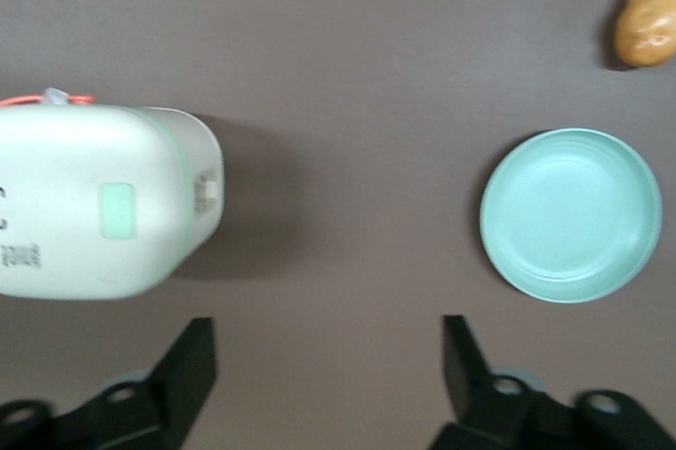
Prompt: Is the pale green button located at x=118, y=195 lost if only the left half of the frame is kept? Format: JSON
Response: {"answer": "no"}

Prompt: If the potato and the pale green plate located at x=571, y=211 were each laid flat in a case, which would need the longer case, the potato or the pale green plate located at x=571, y=211? Format: JSON
Response: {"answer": "the pale green plate"}

Prompt: Suppose a gap were cut just big enough for the potato to drop through. Could the pale green button located at x=118, y=195 be dropped through it? Format: JSON
Response: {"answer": "yes"}

Prompt: Which side should I shove the potato from, left or right, so it slides out of the frame across the closer side edge? Format: JSON
Response: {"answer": "left"}

Prompt: Suppose you set the pale green plate located at x=571, y=211 and the pale green button located at x=118, y=195 one over the other. Which one could fully conceal the other beneath it, the pale green button located at x=118, y=195 or the pale green plate located at x=571, y=211? Format: JSON
Response: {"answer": "the pale green plate"}

Prompt: Scanning the image left to right, which of the potato or the pale green button located at x=118, y=195 would the arm reach last? Format: JSON
Response: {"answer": "the potato"}

